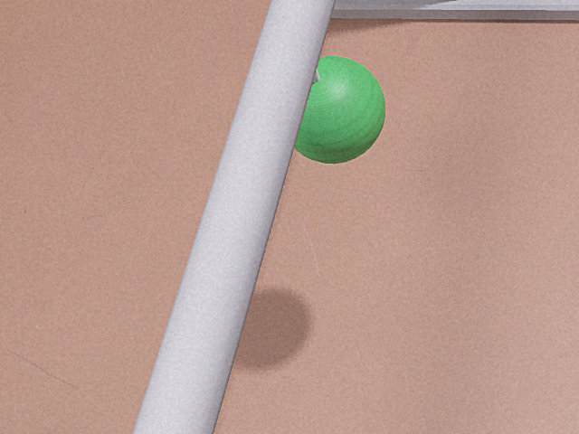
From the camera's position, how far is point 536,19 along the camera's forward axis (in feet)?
1.738

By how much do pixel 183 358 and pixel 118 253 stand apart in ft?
0.935

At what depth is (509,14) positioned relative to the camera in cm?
53.1

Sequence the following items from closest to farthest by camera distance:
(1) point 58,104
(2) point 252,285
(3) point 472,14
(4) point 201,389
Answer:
(4) point 201,389 < (2) point 252,285 < (3) point 472,14 < (1) point 58,104

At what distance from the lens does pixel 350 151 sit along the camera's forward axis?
1.137 feet

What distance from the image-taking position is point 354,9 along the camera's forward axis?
0.560m

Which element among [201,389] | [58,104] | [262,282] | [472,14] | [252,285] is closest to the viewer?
[201,389]

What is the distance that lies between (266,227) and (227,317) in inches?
1.24

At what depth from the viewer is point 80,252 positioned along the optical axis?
539 mm

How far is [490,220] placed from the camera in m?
0.479

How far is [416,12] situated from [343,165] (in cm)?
10.4

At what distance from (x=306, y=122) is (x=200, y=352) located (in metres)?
0.113

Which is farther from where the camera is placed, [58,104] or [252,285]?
[58,104]

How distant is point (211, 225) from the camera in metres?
0.274

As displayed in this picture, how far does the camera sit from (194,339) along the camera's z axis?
10.14 inches

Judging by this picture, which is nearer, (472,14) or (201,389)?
(201,389)

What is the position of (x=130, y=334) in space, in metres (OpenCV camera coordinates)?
(-0.083, 0.062, 0.503)

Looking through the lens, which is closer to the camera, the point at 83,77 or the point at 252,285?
the point at 252,285

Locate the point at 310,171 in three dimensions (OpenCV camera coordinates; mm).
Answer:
(12, -25, 524)

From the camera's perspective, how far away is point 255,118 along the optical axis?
0.948 ft

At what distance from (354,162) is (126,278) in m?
0.139

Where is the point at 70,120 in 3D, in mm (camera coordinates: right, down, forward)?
(-135, -59, 592)

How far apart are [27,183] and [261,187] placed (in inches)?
13.03
